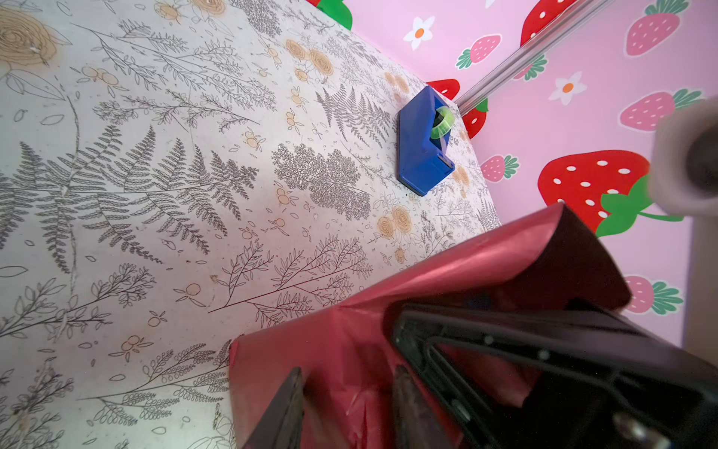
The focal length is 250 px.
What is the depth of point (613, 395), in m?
0.070
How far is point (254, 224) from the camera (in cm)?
22.2
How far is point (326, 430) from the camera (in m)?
0.087
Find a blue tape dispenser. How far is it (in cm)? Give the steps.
Position in the image: (427, 119)
Opposite edges: (425, 194), (427, 86)
Apparent size = sqrt((427 - 425)^2 + (194 - 86)^2) = 108 px
Actual size ≈ 16.8 cm
Distance = focal length * actual size / apparent size = 250 * 16.8 / 108 = 38.9 cm
